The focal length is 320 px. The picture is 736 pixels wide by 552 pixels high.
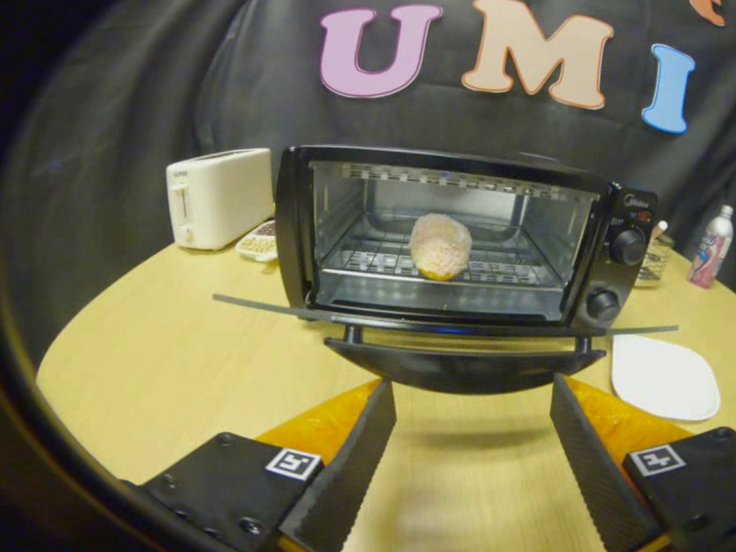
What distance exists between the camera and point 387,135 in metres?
0.665

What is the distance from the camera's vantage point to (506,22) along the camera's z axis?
448 mm

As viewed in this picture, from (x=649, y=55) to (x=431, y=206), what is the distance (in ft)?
2.450

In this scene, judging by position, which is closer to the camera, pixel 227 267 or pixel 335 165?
pixel 335 165

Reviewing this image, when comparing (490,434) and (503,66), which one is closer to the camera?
(490,434)

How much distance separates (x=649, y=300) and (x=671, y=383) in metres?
0.231

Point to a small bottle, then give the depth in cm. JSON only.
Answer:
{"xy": [712, 249], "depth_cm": 32.4}

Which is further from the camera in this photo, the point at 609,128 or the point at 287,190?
the point at 609,128

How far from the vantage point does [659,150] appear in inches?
19.26

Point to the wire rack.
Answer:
(501,265)

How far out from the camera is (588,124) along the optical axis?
20.64 inches

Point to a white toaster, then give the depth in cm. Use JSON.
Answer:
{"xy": [218, 198], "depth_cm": 47.4}

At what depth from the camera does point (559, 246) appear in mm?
289

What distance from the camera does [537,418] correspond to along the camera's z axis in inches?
8.17

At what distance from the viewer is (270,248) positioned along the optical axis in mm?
500

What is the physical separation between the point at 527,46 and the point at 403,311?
2.301 ft

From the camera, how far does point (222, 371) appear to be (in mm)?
274

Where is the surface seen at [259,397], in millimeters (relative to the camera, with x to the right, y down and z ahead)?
(-101, 116, 247)

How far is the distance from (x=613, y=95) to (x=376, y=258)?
2.313ft

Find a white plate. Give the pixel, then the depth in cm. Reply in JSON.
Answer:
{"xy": [666, 376], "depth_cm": 20.4}

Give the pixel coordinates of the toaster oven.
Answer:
(472, 238)

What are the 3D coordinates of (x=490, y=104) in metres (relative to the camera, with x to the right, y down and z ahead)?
(0.237, -0.434, 0.569)
